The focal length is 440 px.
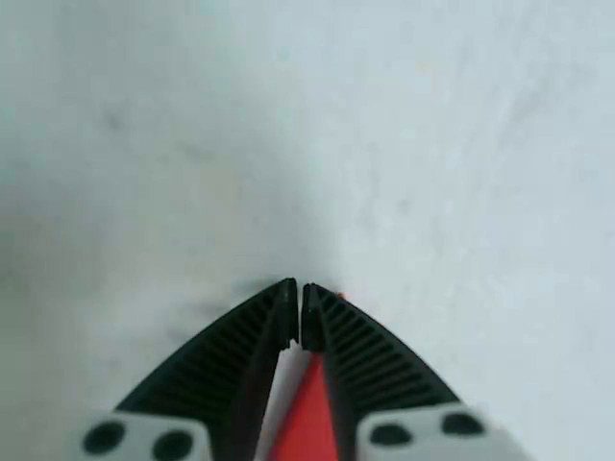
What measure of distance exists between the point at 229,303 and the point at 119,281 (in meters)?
0.03

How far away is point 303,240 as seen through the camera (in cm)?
13.3

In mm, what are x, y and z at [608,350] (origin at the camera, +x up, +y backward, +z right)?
(-45, -156, 110)

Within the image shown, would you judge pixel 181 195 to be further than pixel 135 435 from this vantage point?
Yes

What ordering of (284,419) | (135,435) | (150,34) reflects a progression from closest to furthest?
(135,435) → (150,34) → (284,419)

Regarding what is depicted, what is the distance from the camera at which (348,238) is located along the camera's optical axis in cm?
13.4

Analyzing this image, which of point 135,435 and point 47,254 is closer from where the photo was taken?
point 135,435

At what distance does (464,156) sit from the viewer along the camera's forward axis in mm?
134

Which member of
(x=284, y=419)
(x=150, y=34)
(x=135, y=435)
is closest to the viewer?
(x=135, y=435)

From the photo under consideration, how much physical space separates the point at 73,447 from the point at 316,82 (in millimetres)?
101

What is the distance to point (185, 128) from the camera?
0.12 metres

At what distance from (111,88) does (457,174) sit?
0.339ft

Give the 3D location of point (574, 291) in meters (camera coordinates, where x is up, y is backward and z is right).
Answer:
(-0.023, -0.150, 0.093)

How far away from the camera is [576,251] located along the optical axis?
147 millimetres

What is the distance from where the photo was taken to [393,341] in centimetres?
10.0

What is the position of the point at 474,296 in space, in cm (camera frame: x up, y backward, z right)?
(-2.4, -14.6, 5.7)

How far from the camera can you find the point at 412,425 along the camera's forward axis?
0.07m

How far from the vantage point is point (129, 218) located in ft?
0.43

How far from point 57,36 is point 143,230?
2.24 inches

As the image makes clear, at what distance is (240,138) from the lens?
0.12m

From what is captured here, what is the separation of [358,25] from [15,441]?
0.17m

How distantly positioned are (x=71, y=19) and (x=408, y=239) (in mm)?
113
